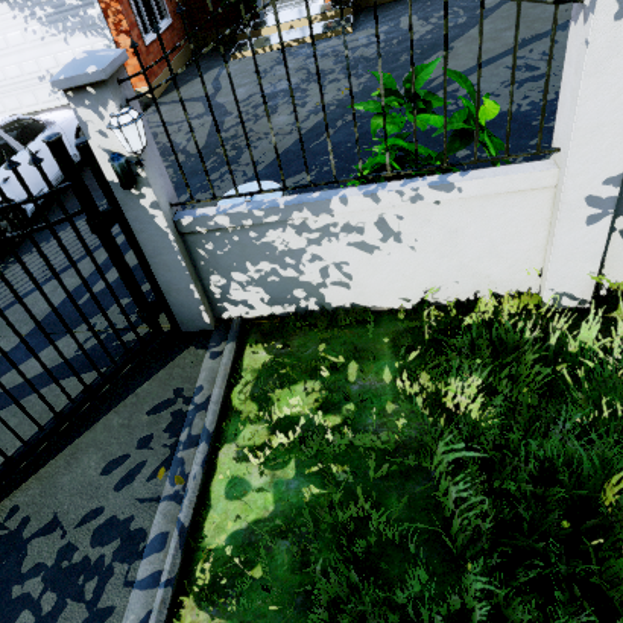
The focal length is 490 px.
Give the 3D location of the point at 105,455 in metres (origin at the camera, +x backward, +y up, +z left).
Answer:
(-3.93, -1.21, 1.74)

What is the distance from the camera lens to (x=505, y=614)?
2.80 metres

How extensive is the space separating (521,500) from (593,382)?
3.22ft

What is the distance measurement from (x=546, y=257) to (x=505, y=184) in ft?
2.55

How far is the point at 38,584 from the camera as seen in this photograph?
3234mm

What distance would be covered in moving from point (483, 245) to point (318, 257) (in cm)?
133

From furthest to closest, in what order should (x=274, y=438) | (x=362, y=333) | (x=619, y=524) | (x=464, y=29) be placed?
(x=464, y=29) > (x=362, y=333) > (x=274, y=438) > (x=619, y=524)

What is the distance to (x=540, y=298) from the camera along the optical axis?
4.30m

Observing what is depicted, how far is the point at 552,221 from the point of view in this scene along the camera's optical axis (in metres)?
3.84

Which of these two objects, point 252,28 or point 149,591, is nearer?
point 149,591

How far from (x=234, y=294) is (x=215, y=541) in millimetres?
2200

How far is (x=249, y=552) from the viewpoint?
10.6 feet

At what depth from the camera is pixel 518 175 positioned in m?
3.62

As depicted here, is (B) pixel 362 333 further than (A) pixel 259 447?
Yes

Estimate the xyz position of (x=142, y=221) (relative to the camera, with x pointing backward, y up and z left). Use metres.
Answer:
(-3.97, 0.77, 1.45)

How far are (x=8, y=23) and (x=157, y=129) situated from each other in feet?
14.9

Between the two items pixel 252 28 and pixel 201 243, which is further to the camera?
pixel 252 28

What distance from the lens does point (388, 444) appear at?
12.0 feet

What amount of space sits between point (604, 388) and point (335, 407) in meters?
1.85

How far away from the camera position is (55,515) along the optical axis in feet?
11.8

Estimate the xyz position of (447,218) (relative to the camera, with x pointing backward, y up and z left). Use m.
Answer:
(-3.92, 0.73, -1.03)

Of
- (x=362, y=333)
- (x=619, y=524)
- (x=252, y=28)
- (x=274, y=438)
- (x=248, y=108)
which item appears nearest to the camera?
(x=619, y=524)

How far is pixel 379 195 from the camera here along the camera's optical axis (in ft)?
12.4
